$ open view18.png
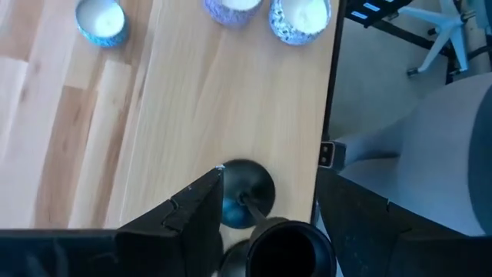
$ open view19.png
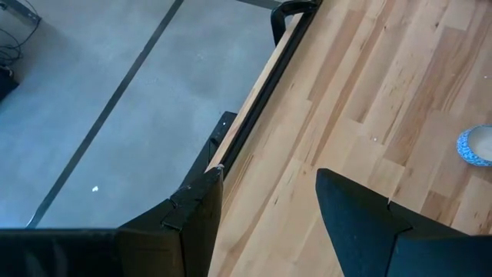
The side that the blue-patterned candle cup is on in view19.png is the right.
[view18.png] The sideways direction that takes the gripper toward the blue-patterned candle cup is left.
